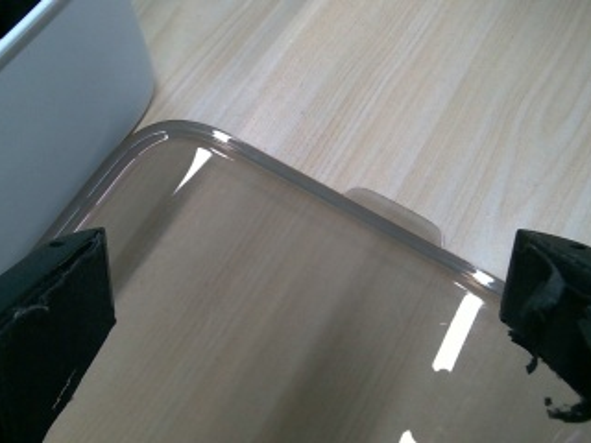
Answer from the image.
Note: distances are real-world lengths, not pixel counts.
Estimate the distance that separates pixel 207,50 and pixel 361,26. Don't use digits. three inches
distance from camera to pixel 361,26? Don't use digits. eight inches
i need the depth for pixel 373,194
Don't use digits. seven inches
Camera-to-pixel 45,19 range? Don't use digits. four inches
